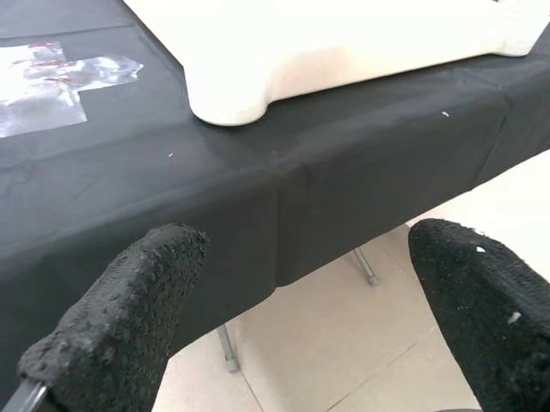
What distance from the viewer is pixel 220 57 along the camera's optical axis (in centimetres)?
19.8

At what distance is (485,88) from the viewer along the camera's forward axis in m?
0.316

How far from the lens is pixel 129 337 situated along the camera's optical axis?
0.062m

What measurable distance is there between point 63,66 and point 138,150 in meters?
0.135

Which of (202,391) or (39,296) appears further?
(202,391)

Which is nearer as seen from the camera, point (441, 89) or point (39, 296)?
point (39, 296)

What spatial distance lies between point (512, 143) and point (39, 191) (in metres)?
0.429

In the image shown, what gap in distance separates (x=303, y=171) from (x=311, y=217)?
0.042 m

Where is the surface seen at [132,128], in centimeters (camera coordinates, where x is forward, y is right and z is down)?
(22.2, -9.4, -5.1)

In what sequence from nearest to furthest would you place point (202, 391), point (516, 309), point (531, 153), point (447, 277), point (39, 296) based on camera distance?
point (516, 309) < point (447, 277) < point (39, 296) < point (531, 153) < point (202, 391)

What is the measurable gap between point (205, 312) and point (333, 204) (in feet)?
0.398

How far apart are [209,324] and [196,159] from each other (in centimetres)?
12.9

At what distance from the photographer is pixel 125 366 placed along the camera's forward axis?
0.061 meters

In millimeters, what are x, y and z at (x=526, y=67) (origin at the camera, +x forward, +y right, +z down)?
(355, 249, -143)

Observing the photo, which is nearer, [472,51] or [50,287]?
[50,287]

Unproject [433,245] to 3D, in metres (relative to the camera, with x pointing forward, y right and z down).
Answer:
(0.089, 0.039, 0.010)

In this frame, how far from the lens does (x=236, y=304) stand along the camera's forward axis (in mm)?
267

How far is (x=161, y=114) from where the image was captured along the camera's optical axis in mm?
237

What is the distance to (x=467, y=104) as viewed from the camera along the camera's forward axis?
300 millimetres

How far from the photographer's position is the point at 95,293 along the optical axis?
63 millimetres

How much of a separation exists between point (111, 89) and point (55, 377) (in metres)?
0.250

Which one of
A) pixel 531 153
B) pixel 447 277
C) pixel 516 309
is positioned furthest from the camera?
pixel 531 153

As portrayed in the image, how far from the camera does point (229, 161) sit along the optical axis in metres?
0.210
